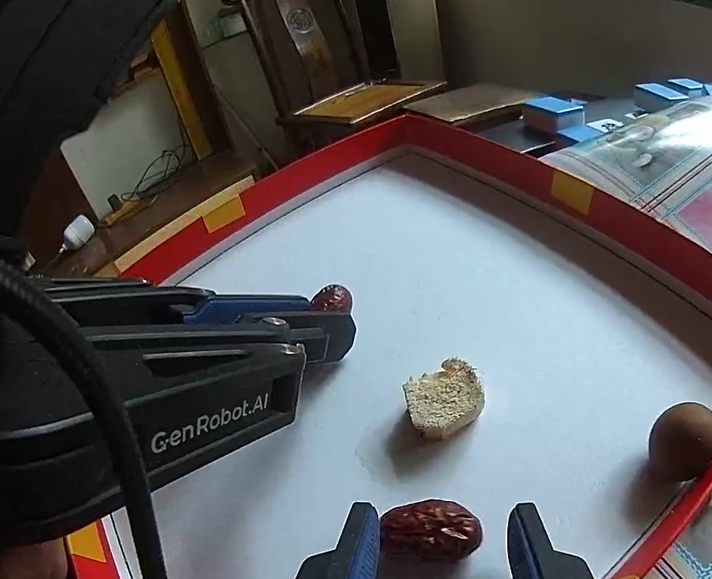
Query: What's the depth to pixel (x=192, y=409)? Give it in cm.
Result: about 7.9 cm
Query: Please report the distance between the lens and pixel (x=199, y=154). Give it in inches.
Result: about 72.2 in
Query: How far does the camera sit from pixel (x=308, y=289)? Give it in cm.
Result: about 22.2 cm
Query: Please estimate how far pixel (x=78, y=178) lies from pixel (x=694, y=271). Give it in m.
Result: about 2.055 m
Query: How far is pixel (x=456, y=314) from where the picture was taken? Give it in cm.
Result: about 18.6 cm
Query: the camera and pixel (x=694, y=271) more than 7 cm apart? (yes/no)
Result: yes
